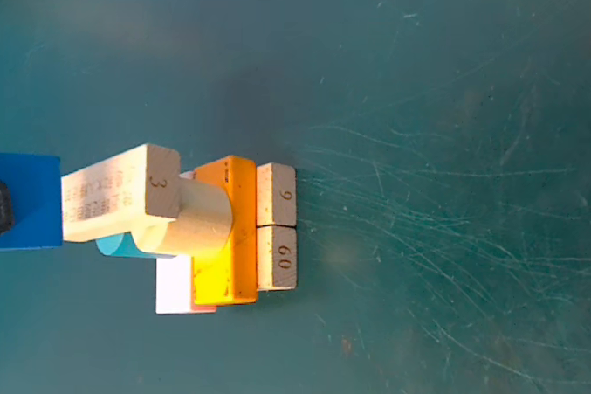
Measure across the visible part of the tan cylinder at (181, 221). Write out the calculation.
True span: about 2.8 cm
Edges: (180, 254), (184, 178)
Apparent span = sqrt((184 - 180)^2 + (254 - 178)^2) = 76 px
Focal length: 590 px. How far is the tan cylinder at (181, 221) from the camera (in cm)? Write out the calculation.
Depth = focal length * true span / apparent span = 590 * 2.8 / 76 = 21.7 cm
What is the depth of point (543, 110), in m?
0.183
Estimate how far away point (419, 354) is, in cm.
21.0
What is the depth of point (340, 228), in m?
0.239
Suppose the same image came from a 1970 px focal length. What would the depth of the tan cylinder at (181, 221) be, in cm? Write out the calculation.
Depth = focal length * true span / apparent span = 1970 * 2.8 / 76 = 72.6 cm
